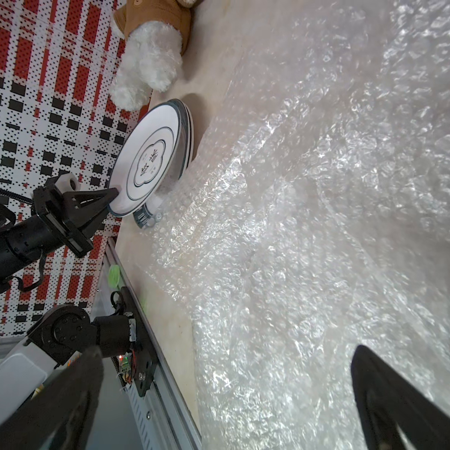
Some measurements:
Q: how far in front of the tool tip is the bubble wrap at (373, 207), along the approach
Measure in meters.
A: Around 0.086 m forward.
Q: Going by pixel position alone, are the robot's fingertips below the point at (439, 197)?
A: Yes.
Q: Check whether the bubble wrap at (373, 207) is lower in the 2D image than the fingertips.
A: No.
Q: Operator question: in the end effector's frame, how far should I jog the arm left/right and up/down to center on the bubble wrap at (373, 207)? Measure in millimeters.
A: The gripper should go 97 mm right and 24 mm up.
